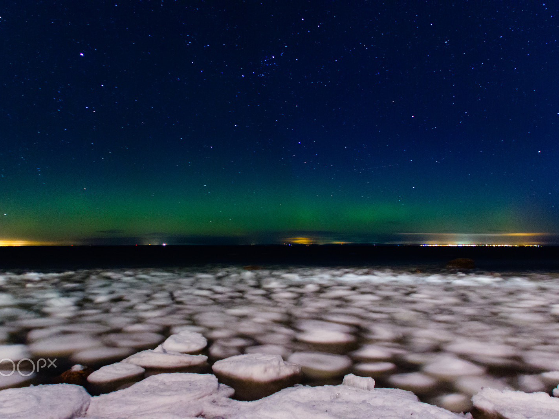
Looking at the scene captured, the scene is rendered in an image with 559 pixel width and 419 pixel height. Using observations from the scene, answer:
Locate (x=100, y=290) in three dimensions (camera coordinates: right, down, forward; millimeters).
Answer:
(-2404, 1096, 4181)

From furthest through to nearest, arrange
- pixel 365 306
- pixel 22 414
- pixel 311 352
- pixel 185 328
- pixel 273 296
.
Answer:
pixel 273 296
pixel 365 306
pixel 185 328
pixel 311 352
pixel 22 414

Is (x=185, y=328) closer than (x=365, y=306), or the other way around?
(x=185, y=328)

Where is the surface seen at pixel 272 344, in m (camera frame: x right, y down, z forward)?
(-0.05, 0.87, 2.02)

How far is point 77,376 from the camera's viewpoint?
1.50 meters

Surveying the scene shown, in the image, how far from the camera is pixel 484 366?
5.51ft

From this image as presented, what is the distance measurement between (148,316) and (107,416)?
1639mm

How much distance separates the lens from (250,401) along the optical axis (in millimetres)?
1291

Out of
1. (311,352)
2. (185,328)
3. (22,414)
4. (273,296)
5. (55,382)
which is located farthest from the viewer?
(273,296)

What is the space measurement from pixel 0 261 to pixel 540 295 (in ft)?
53.6

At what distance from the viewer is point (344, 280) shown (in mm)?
5203

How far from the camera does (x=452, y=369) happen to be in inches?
64.4

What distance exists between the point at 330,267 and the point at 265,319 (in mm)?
6564

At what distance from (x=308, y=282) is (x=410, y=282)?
1675 mm

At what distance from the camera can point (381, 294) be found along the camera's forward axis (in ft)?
12.8

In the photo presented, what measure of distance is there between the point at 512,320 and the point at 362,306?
1206mm

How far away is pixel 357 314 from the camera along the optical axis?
2828mm

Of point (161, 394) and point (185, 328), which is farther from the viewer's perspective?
point (185, 328)

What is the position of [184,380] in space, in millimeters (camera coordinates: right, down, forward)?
(-440, 794, 1448)

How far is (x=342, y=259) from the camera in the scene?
15.5 meters

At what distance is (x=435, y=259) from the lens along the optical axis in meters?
14.2

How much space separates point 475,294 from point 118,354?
12.9 ft

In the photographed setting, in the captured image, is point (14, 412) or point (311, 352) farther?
point (311, 352)
